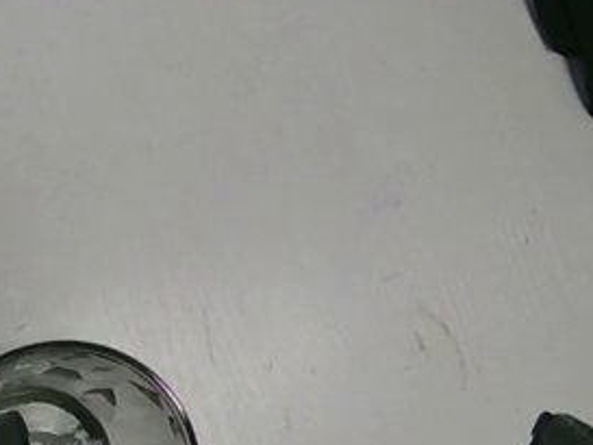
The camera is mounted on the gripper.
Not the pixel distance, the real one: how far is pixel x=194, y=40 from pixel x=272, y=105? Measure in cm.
4.4 centimetres
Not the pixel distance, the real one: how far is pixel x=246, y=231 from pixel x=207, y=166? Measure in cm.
3.3 centimetres
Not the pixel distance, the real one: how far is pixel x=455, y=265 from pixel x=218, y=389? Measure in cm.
13.7 centimetres
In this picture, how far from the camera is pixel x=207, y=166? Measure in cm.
37.7 centimetres
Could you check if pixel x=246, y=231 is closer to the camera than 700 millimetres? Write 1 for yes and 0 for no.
1
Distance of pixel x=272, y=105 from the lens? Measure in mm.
397 millimetres
